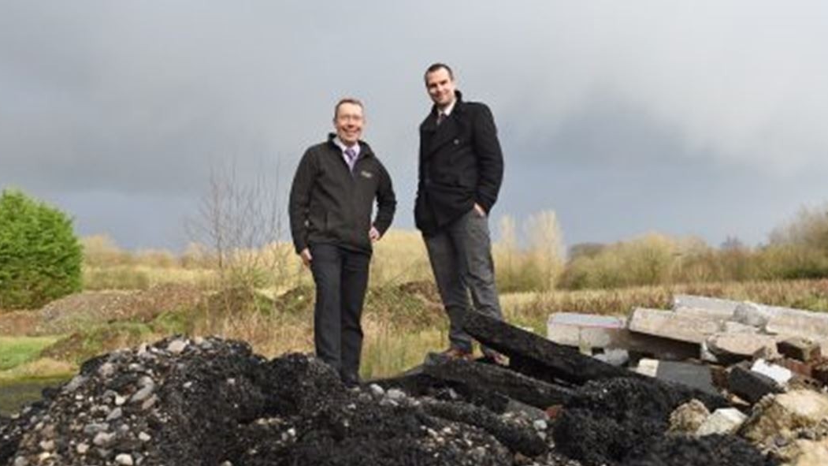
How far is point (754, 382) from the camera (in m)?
6.24
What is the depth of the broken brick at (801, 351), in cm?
779.3
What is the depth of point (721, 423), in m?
5.02
